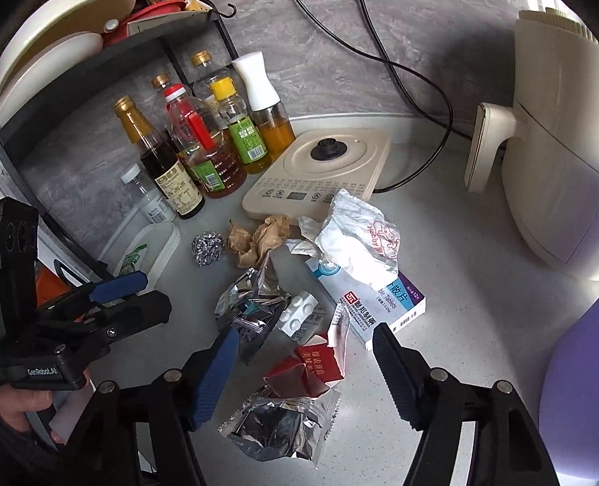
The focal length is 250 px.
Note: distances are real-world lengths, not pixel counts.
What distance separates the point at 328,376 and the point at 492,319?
0.520 feet

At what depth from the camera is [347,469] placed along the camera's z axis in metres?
0.127

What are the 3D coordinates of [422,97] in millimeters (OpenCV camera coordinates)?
(192, -237, 306)

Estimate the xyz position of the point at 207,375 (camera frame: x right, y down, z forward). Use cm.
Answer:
(-3.3, 4.7, 7.4)

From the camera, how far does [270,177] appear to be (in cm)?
36.1

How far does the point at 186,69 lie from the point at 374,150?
0.442 metres

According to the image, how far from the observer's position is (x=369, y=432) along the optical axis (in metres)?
0.144

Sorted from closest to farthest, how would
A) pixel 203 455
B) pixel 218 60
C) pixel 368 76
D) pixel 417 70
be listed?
pixel 203 455 → pixel 417 70 → pixel 368 76 → pixel 218 60

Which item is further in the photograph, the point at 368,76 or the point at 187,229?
the point at 187,229

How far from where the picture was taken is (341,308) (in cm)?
19.2

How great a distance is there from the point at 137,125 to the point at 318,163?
0.291 m

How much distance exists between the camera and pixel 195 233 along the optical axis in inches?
14.90

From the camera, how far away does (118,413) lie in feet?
0.163

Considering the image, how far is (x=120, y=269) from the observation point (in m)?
0.352

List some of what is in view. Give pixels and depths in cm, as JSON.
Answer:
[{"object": "torn red carton", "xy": [307, 367], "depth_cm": 17.6}, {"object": "crumpled white wrapper", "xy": [356, 237], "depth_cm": 19.6}, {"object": "white blister pack", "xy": [300, 315], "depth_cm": 20.8}, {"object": "blue-and-white tablet box", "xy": [384, 305], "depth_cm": 18.9}]

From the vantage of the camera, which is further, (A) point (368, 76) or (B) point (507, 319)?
(A) point (368, 76)

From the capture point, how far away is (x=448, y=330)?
17.7 centimetres

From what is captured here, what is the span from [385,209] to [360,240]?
0.118 meters
